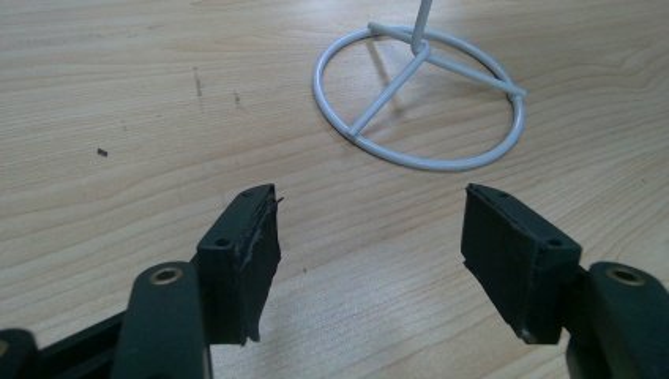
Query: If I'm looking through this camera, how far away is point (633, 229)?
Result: Around 6.9 inches.
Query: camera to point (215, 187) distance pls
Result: 6.7 inches, roughly.
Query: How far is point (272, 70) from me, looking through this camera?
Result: Maybe 8.9 inches.
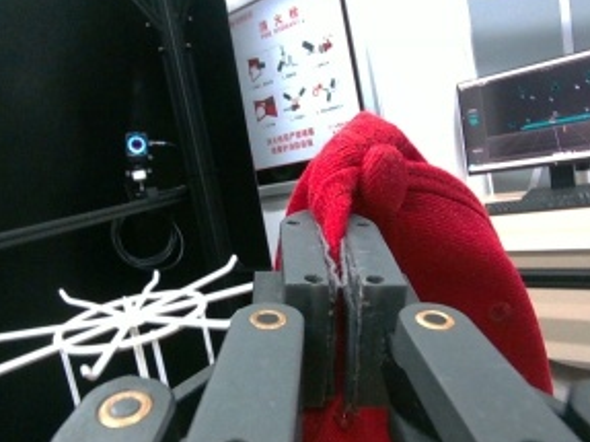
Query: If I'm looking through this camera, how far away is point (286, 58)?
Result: Around 60.3 inches.
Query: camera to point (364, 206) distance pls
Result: 5.2 inches, roughly.
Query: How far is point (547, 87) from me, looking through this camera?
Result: Maybe 58.6 inches.
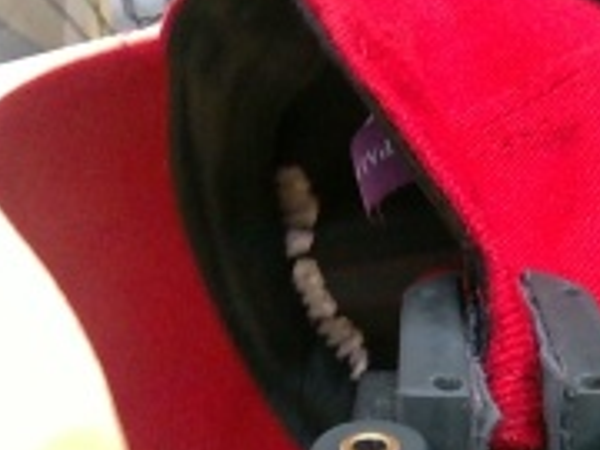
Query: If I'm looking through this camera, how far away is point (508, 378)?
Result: Around 3.4 inches.
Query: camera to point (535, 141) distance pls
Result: 4.8 inches, roughly.
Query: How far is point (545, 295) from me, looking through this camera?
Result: Maybe 3.8 inches.
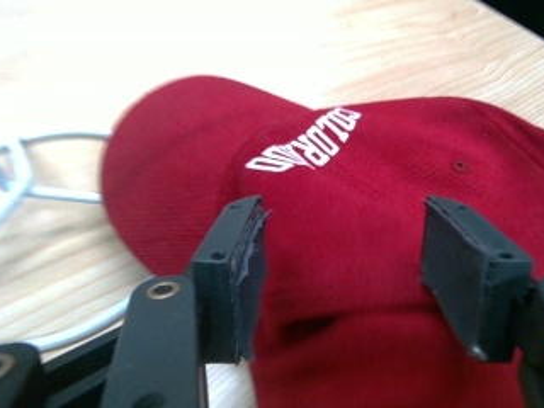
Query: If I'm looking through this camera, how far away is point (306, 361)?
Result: Around 4.0 inches.
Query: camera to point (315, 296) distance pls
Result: 4.1 inches, roughly.
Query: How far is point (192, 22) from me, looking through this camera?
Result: Maybe 13.4 inches.
